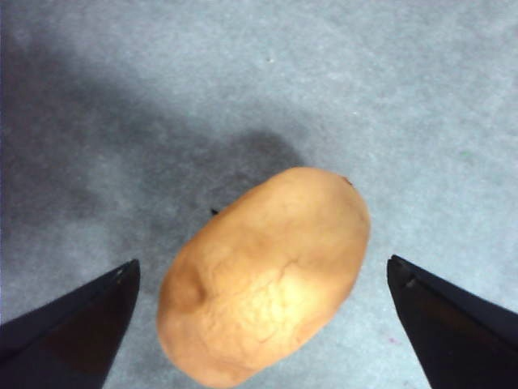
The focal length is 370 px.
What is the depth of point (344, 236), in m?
0.123
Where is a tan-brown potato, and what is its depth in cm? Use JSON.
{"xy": [267, 275], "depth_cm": 11.8}
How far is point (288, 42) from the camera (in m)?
0.160
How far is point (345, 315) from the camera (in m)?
0.186
